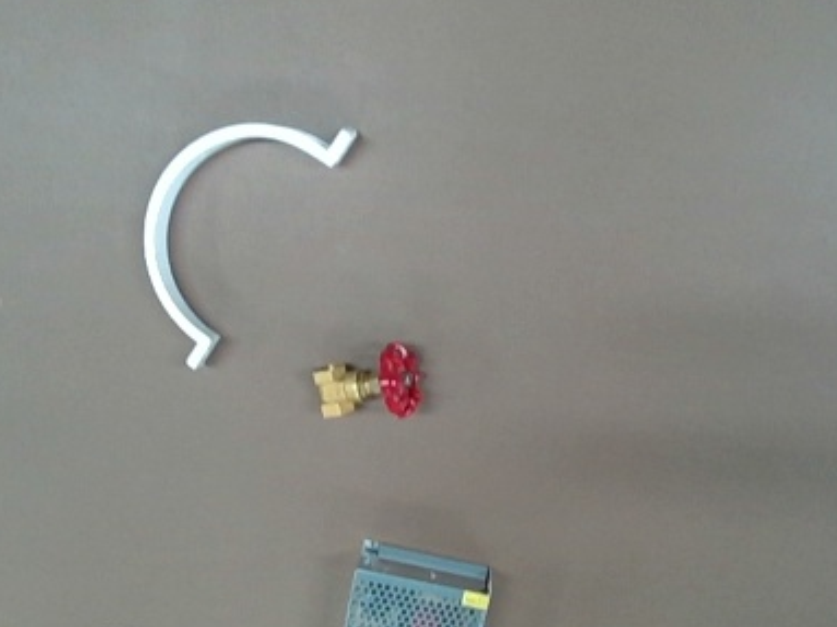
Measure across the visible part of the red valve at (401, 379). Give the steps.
True size ≈ 5.1 cm
Edges: (401, 344), (401, 418)
Size in the image = 418 − 344 = 74 px
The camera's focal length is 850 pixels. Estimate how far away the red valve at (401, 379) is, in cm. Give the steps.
Depth = focal length × true size / size in the image = 850 × 5.1 / 74 = 58.6 cm
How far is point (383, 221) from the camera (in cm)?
59.8
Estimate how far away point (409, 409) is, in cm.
58.3
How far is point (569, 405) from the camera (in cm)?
61.6
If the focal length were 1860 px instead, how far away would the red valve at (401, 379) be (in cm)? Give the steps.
Depth = focal length × true size / size in the image = 1860 × 5.1 / 74 = 128.2 cm
